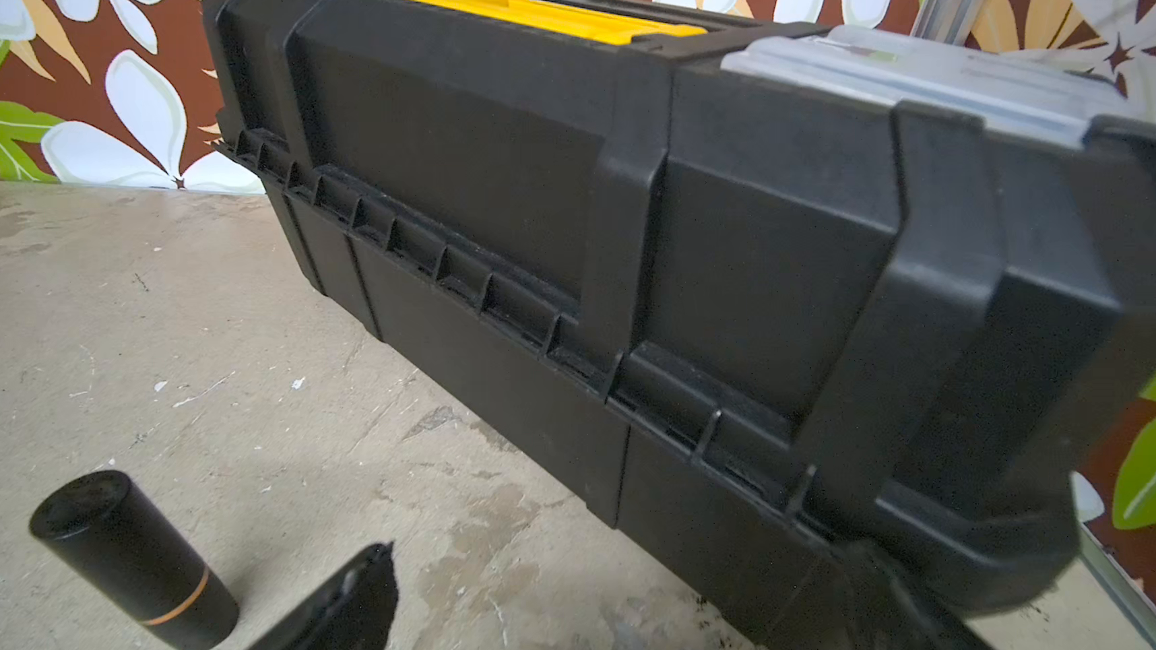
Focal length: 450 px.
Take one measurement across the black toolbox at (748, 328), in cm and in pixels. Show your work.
Physical size ≈ 32.5 cm
Endpoints: (262, 182), (1099, 435)
Size in the image = √((1099 - 262)² + (435 - 182)²) = 874 px
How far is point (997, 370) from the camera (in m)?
0.08
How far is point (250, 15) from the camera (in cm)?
21.0
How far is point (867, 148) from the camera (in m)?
0.10
